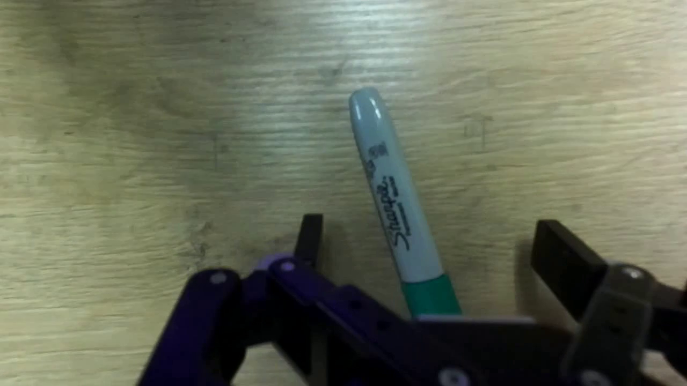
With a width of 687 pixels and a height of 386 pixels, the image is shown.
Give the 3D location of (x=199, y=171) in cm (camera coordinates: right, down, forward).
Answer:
(-7.1, -1.1, 19.0)

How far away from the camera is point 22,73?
0.630 feet

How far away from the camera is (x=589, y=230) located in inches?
7.28

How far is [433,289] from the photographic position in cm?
17.7

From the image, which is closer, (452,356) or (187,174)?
(452,356)

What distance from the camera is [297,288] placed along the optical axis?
105 mm

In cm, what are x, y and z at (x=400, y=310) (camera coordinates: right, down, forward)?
(2.6, 5.6, 19.0)

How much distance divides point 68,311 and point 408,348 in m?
0.19

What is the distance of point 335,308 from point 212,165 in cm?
12.4

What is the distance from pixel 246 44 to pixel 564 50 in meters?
0.15

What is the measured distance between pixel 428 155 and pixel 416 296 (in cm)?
6.6

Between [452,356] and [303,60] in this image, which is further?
[303,60]

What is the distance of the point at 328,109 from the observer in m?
0.19

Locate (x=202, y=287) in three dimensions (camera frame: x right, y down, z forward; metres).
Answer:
(-0.038, 0.025, 0.103)

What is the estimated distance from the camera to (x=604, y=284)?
109 mm

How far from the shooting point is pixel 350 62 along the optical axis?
7.33 inches

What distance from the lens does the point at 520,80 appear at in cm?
18.4

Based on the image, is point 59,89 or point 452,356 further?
point 59,89

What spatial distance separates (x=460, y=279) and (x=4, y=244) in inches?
8.83

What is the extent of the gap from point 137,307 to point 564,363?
0.619ft

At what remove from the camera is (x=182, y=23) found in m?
0.19
